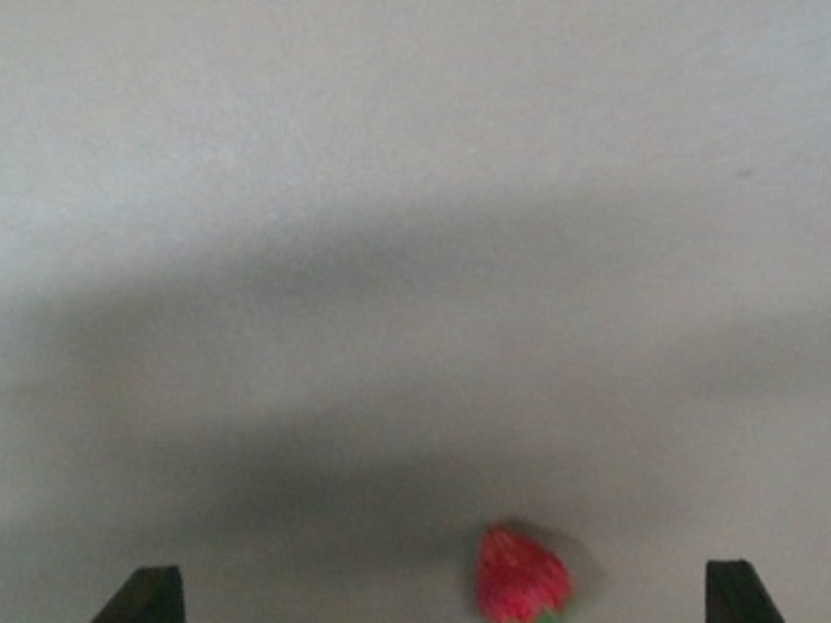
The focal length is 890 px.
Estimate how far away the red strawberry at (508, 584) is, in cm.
30.3
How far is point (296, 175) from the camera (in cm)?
30.5
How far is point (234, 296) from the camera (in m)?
0.316
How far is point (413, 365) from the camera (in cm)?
30.8
